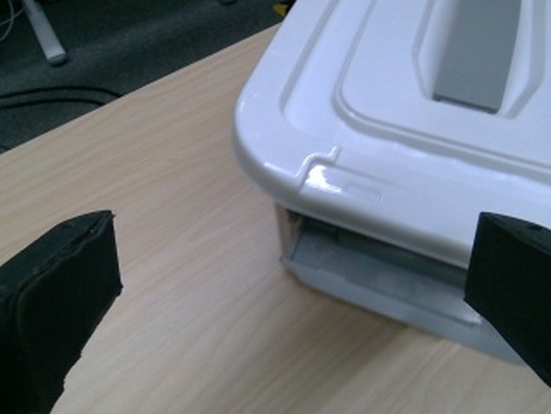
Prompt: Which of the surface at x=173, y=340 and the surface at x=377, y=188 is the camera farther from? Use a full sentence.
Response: Of the surface at x=173, y=340 and the surface at x=377, y=188, the one sitting further away is the surface at x=173, y=340.

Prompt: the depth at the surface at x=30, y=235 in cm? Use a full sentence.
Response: In this image, the depth of the surface at x=30, y=235 is roughly 26.5 centimetres.

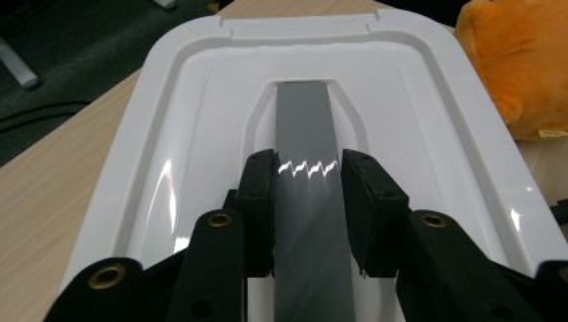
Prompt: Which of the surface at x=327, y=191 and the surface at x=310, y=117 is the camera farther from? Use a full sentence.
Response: Of the surface at x=327, y=191 and the surface at x=310, y=117, the one sitting further away is the surface at x=310, y=117.

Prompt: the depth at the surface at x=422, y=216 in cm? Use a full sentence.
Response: In this image, the depth of the surface at x=422, y=216 is roughly 6.9 centimetres.

